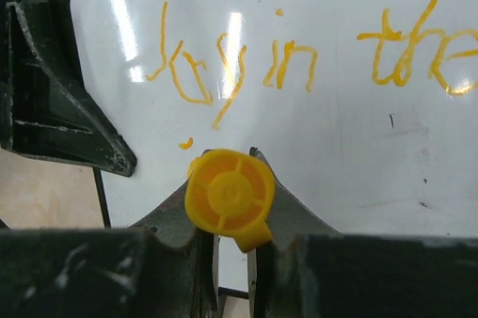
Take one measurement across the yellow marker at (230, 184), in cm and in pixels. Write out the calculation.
Physical size ≈ 1.7 cm
Opposite edges: (227, 236), (233, 150)
Apparent size = √((233 − 227)² + (236 − 150)²) = 86 px
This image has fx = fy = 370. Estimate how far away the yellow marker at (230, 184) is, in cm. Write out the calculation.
Distance = focal length × physical size ÷ apparent size = 370 × 1.7 ÷ 86 = 7.3 cm
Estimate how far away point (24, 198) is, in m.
0.379
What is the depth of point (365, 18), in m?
0.171
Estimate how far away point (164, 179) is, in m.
0.235
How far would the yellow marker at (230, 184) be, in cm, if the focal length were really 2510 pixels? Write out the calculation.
Distance = focal length × physical size ÷ apparent size = 2510 × 1.7 ÷ 86 = 49.6 cm
